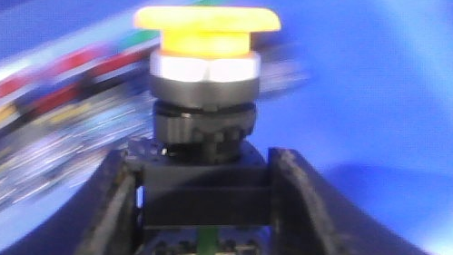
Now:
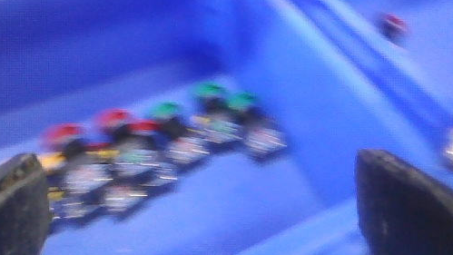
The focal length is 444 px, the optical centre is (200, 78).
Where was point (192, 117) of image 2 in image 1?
hidden
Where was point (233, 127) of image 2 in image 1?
hidden
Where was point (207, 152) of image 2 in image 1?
hidden
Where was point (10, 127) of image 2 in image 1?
out of view
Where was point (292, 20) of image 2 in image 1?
out of view
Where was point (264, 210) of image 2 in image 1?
hidden
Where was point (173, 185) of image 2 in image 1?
hidden
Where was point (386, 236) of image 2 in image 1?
on the gripper
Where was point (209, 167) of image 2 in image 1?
hidden
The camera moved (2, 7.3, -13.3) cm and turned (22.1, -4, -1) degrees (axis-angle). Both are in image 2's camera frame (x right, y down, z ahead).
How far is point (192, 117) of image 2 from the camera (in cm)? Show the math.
In image 1: hidden, so can't triangulate
Depth by eye ≈ 52.0 cm
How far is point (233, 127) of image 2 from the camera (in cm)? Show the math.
In image 1: hidden, so can't triangulate
Depth by eye ≈ 48.0 cm
